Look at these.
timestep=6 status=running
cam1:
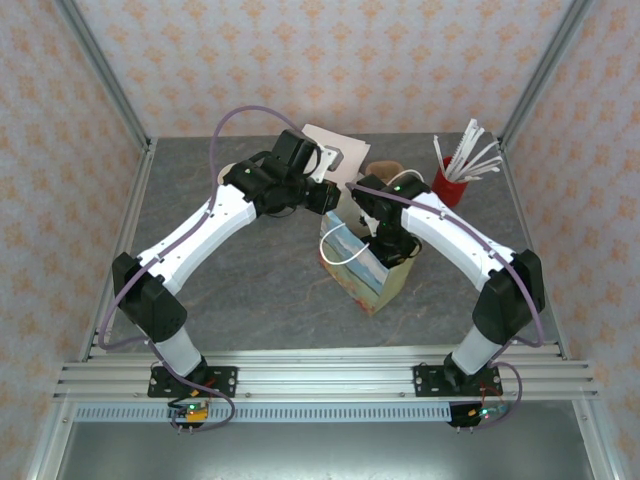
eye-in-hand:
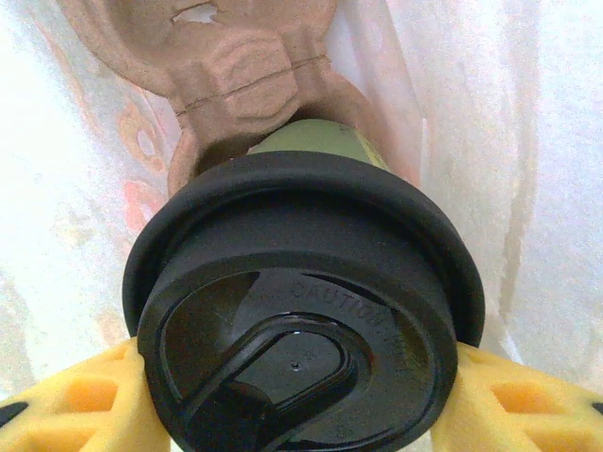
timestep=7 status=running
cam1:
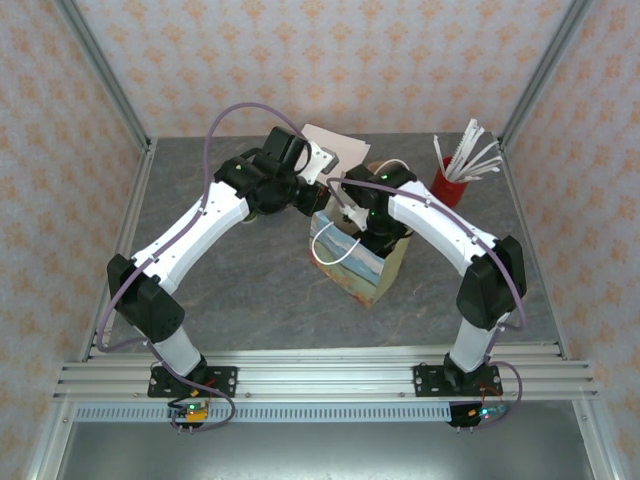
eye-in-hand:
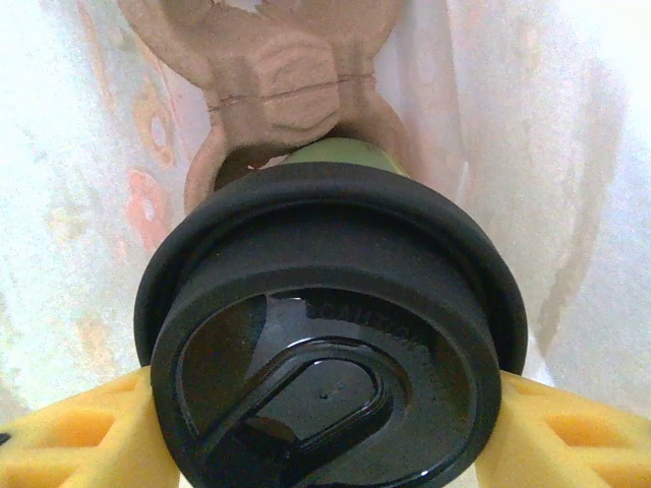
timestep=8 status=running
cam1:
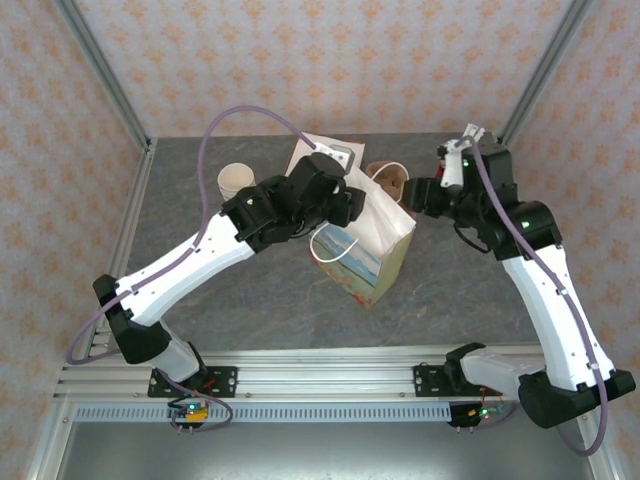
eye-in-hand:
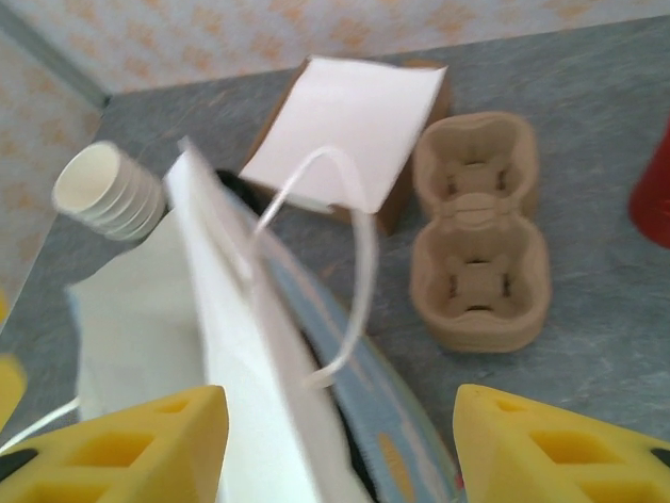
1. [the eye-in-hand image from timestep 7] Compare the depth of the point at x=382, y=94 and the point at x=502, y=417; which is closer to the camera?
the point at x=502, y=417
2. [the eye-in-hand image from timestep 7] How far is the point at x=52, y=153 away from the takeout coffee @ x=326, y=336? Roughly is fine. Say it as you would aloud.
eight inches
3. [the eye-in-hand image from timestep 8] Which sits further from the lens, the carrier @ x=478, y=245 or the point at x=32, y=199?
the point at x=32, y=199
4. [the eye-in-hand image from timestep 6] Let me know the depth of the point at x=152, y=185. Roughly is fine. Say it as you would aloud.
nine inches
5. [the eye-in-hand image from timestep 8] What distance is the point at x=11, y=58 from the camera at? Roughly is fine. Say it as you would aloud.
twenty-nine inches
